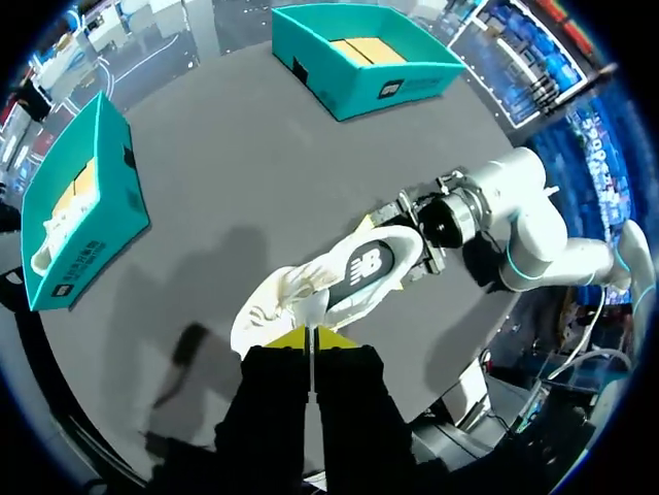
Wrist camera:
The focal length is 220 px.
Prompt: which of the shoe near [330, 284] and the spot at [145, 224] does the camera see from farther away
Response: spot at [145, 224]

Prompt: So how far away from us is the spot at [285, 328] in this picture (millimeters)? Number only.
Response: 251

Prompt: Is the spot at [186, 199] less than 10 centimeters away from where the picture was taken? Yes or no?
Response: No

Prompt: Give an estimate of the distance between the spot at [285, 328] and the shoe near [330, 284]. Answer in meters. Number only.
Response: 0.081

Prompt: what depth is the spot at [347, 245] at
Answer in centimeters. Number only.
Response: 26.4

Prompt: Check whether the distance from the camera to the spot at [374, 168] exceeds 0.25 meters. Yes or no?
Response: Yes

